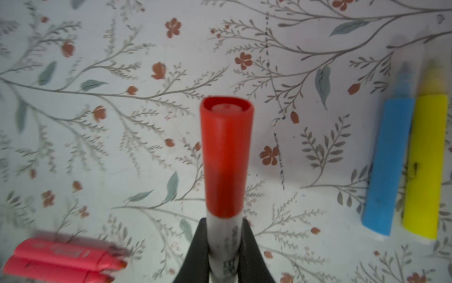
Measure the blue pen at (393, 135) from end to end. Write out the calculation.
Physical size: about 12.1 cm
Edge pixels: (375, 231), (407, 63)
Apparent size = sqrt((407 - 375)^2 + (231 - 63)^2) = 171 px
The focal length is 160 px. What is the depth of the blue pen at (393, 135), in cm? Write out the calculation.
Distance from the camera = focal length * physical size / apparent size = 160 * 12.1 / 171 = 11.3 cm
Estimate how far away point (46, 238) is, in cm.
16.9
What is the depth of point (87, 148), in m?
0.16
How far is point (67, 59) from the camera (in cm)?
16.4
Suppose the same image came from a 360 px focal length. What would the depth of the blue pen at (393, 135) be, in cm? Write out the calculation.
Distance from the camera = focal length * physical size / apparent size = 360 * 12.1 / 171 = 25.5 cm
